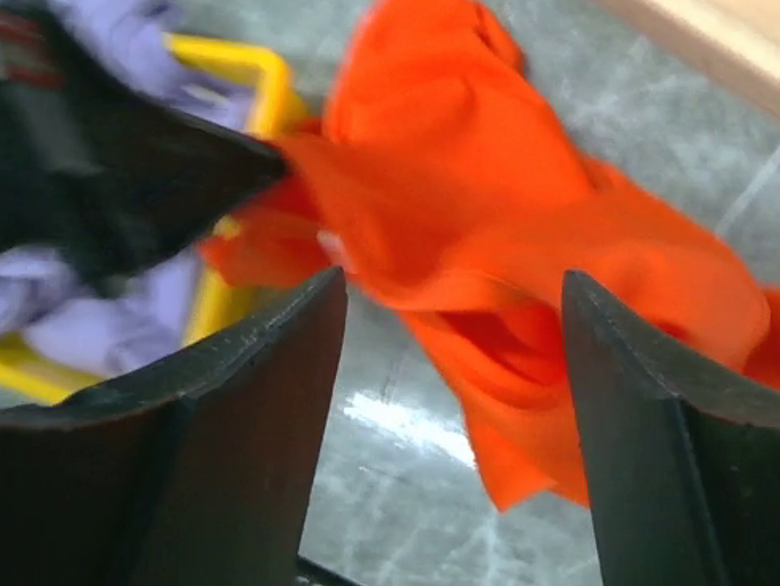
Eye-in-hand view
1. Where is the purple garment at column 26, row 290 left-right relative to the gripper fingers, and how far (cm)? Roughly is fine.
Left: 30 cm.
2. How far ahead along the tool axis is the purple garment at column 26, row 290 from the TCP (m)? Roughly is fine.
0.14 m.
